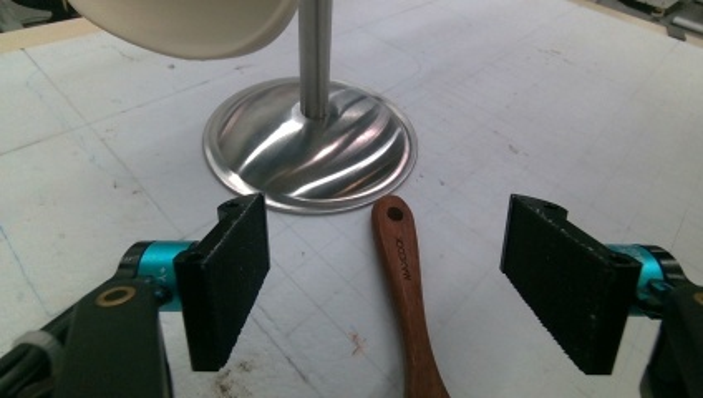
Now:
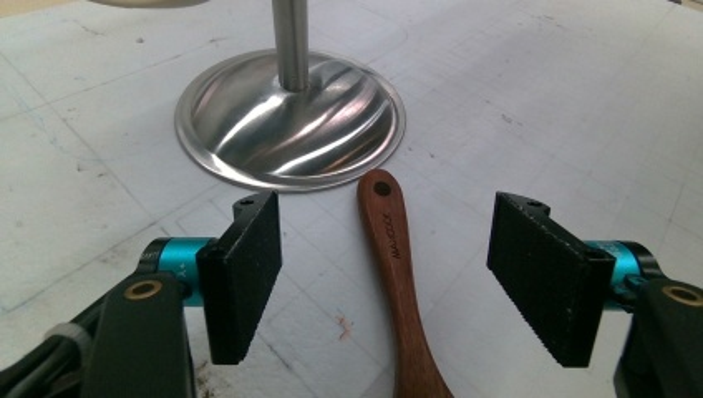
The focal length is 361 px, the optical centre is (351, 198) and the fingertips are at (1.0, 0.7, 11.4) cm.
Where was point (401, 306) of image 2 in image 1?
[411, 325]
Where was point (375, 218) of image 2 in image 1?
[388, 241]
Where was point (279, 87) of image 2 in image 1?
[299, 114]
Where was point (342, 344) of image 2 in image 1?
[355, 359]
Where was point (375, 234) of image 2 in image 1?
[388, 257]
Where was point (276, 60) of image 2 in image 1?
[297, 88]
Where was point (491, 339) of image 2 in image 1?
[496, 360]
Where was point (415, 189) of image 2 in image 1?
[425, 215]
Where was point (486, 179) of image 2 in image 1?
[493, 207]
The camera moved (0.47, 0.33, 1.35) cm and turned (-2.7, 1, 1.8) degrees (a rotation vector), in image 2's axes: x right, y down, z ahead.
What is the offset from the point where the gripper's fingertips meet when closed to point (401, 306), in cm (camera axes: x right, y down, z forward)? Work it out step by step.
Same point in image 1: (411, 325)
Lens distortion: small
Without the rotation = (411, 325) rotated by (2.7, -1, -1.8) degrees = (407, 304)
Shift in x = 407 - 401 = 6 px, too small to triangulate
Depth by eye: about 15.0 cm
Right of the camera = (x - centre x) * depth / focal length = (401 - 351) * 15.0 / 361 = 2.1 cm
Down from the camera = (y - centre y) * depth / focal length = (306 - 198) * 15.0 / 361 = 4.5 cm
From the fingertips = (right, down, depth) - fingertips = (2.1, 4.5, 15.0) - (1.0, 0.7, 11.4) = (1.1, 3.8, 3.6) cm
Between the fingers? no
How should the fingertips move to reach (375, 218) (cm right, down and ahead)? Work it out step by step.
Same point in image 1: (388, 241)
Lens distortion: small
Without the rotation = (388, 241) rotated by (2.7, -1, -1.8) degrees = (383, 223)
Shift in x = 383 - 375 = 8 px, too small to triangulate
Depth by eye: about 17.5 cm
Right of the camera = (x - centre x) * depth / focal length = (375 - 351) * 17.5 / 361 = 1.2 cm
Down from the camera = (y - centre y) * depth / focal length = (218 - 198) * 17.5 / 361 = 1.0 cm
From the fingertips = (right, down, depth) - fingertips = (1.2, 1.0, 17.5) - (1.0, 0.7, 11.4) = (0.2, 0.3, 6.1) cm
Between the fingers? no
